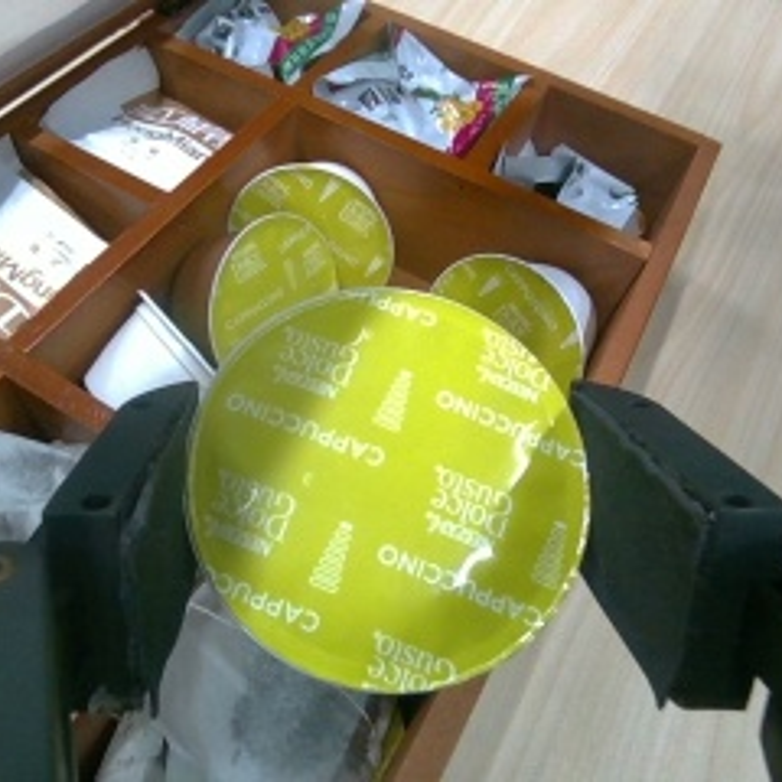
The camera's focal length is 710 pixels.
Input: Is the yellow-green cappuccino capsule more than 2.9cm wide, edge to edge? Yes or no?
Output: yes
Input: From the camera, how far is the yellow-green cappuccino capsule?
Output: 8cm
